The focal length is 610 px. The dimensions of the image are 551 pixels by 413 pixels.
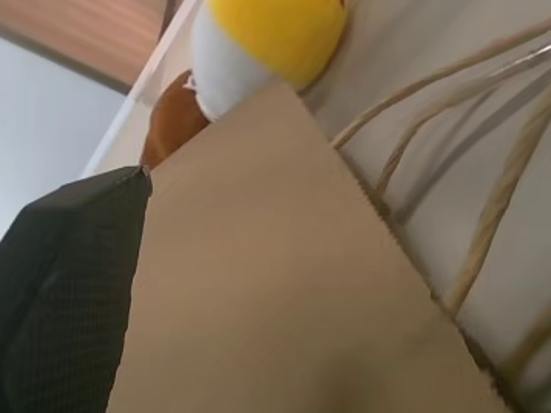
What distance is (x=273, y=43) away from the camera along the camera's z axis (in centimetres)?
27.0

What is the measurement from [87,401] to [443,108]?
14.6 centimetres

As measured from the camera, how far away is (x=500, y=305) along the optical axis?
13.3 centimetres

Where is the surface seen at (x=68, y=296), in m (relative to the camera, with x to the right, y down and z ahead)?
(-0.023, 0.010, 0.070)

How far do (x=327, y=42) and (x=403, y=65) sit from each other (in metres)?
0.058

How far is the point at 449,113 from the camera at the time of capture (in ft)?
0.606

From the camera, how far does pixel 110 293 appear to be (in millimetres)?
84

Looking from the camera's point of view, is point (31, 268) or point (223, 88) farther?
point (223, 88)

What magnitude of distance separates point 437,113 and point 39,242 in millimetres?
147

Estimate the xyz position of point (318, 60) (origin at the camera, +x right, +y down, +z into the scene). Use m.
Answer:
(0.020, -0.067, 0.276)

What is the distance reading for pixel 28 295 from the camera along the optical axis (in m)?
0.064

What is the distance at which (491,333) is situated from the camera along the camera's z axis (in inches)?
5.17

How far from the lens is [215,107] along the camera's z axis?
0.964 ft

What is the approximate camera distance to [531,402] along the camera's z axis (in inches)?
4.70

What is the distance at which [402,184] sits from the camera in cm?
19.1

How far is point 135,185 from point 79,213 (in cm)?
2.2

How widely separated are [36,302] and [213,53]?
0.754 feet

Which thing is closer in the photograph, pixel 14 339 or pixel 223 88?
pixel 14 339

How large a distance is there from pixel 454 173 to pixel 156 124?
0.215 m

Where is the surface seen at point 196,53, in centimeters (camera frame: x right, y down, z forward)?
(-3.7, -7.4, 28.8)
